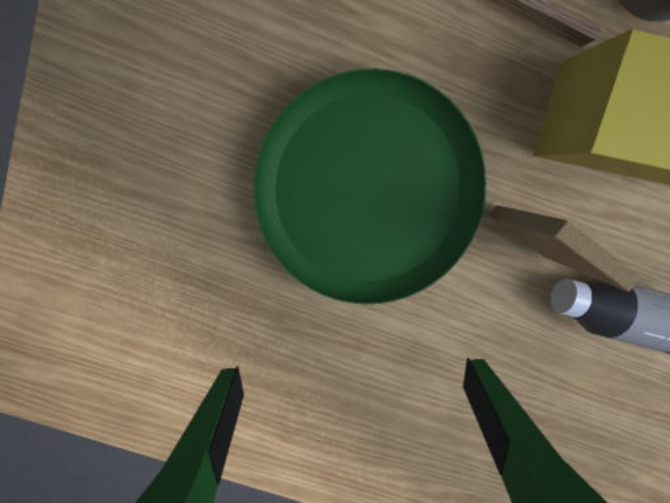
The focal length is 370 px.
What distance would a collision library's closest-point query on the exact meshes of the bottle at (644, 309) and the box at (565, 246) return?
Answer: 1.7cm
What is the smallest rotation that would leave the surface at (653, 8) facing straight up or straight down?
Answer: 85°
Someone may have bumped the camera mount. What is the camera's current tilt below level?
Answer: 77°
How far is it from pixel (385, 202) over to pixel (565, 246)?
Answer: 13.5cm
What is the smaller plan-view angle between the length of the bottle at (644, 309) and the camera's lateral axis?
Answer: 15°
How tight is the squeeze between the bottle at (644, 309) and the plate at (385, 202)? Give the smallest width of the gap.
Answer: 9.1cm
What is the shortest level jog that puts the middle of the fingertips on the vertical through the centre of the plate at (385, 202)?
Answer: 6.2cm
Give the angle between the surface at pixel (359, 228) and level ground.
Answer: 0°
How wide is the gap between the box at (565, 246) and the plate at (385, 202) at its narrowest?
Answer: 1.5cm
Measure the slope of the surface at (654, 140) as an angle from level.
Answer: 0°
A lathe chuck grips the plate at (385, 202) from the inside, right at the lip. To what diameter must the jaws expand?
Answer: 18.0cm
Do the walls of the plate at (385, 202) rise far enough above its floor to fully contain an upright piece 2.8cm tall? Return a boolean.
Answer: false
